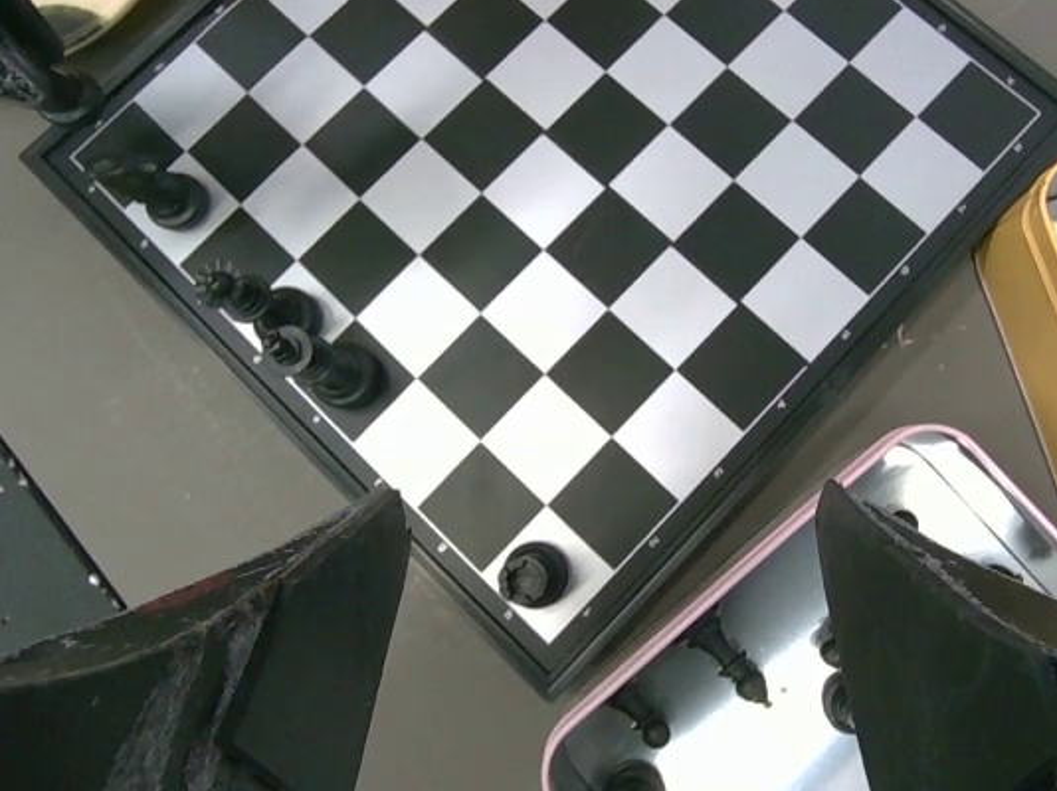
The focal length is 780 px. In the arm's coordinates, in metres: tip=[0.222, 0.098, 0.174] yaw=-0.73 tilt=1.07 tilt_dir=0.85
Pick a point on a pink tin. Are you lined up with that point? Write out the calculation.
Pink tin: pixel (970, 515)
Spot straight below the gripper: (626, 531)
Offset right in the picture ~ 0.135 m
Offset up in the picture ~ 0.007 m
Picture right, in the arm's axes = (cos(yaw), sin(yaw)) = (cos(-0.73), sin(-0.73)) = (0.745, -0.667)
Picture up, in the arm's axes = (-sin(yaw), cos(yaw)) = (0.667, 0.745)
Move = offset right * picture right + offset up * picture up = 0.135 * (0.745, -0.667) + 0.007 * (0.667, 0.745) = (0.105, -0.085) m
Goal = tip + move = (0.222, 0.098) + (0.105, -0.085) = (0.327, 0.013) m
Distance to move = sqrt(0.105**2 + (-0.085)**2) = 0.135 m
Lined up (within 0.02 m)? 0.135 >= 0.02, so no
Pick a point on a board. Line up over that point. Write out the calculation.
Board: pixel (594, 218)
Spot straight below the gripper: (626, 531)
Offset right in the picture ~ -0.013 m
Offset up in the picture ~ 0.124 m
Picture right, in the arm's axes = (cos(yaw), sin(yaw)) = (cos(-0.73), sin(-0.73)) = (0.745, -0.667)
Picture up, in the arm's axes = (-sin(yaw), cos(yaw)) = (0.667, 0.745)
Move = offset right * picture right + offset up * picture up = -0.013 * (0.745, -0.667) + 0.124 * (0.667, 0.745) = (0.073, 0.101) m
Goal = tip + move = (0.222, 0.098) + (0.073, 0.101) = (0.295, 0.199) m
Distance to move = sqrt(0.073**2 + 0.101**2) = 0.125 m
Lined up before the move (within 0.02 m)? 0.125 >= 0.02, so no
